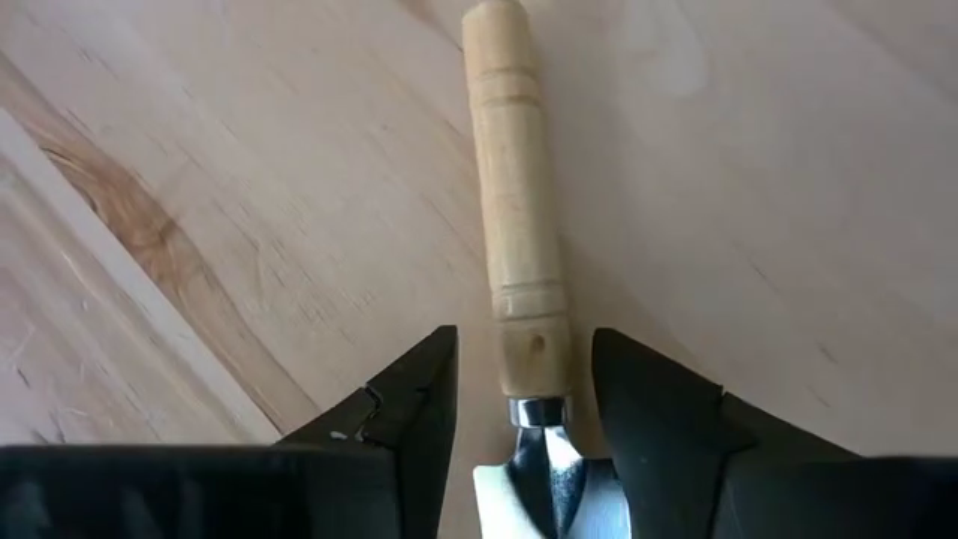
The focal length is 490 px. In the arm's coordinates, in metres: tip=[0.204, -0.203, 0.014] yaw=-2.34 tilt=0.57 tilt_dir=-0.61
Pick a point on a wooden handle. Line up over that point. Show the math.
Wooden handle: pixel (530, 312)
Spot straight below the gripper: (526, 358)
Offset right in the image: about 0.001 m
Offset up in the image: about 0.011 m
Image right, in the arm's axes = (cos(yaw), sin(yaw)) = (cos(-2.34), sin(-2.34)) = (-0.696, -0.718)
Image up, in the arm's axes = (-sin(yaw), cos(yaw)) = (0.718, -0.696)
Move = offset right * image right + offset up * image up = 0.001 * (-0.696, -0.718) + 0.011 * (0.718, -0.696) = (0.007, -0.008) m
New position = tip + move = (0.204, -0.203) + (0.007, -0.008) = (0.211, -0.211) m
Distance to move = sqrt(0.007^2 + (-0.008)^2) = 0.011 m
Lined up already (within 0.02 m)? 0.011 < 0.02, so yes
